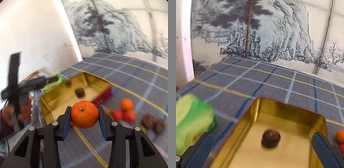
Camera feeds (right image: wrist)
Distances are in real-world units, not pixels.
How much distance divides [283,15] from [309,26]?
0.17m

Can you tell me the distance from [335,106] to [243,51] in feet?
2.14

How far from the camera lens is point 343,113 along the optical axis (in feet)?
1.14

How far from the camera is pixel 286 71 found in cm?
60.2

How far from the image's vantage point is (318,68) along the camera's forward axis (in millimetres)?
750

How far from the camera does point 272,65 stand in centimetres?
65.2

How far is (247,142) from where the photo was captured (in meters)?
0.23

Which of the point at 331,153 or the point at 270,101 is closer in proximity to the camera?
the point at 331,153

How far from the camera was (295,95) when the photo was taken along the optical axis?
0.41 metres

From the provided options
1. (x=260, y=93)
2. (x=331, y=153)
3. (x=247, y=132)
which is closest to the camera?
(x=331, y=153)

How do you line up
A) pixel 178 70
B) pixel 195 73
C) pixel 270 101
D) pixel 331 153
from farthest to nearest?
pixel 195 73 > pixel 178 70 > pixel 270 101 > pixel 331 153

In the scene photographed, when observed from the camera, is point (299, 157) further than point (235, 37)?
No

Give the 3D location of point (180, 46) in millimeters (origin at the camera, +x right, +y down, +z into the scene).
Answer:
(-668, -340, 815)

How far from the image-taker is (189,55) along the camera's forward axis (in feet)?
2.92

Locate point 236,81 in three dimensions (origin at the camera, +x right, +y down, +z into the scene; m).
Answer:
(-0.091, -0.009, 0.448)

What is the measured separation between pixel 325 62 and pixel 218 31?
2.504ft

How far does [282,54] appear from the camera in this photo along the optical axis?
767 millimetres

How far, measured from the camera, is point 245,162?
18.5cm

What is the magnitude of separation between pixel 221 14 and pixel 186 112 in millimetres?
739

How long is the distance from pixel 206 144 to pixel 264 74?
1.526ft

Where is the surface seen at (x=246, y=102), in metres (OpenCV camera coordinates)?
(-0.038, 0.054, 0.343)

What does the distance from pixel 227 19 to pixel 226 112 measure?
0.68 meters

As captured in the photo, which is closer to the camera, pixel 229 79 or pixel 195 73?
pixel 229 79
